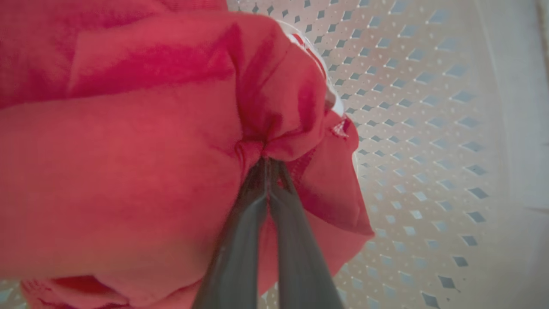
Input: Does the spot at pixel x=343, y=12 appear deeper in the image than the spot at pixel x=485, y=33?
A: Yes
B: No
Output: A
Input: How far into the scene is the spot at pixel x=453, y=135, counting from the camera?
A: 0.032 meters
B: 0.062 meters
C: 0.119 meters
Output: C
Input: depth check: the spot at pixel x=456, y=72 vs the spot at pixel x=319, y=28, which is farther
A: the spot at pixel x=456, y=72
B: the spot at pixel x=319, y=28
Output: B
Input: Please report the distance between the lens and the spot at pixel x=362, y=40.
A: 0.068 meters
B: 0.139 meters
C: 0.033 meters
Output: B
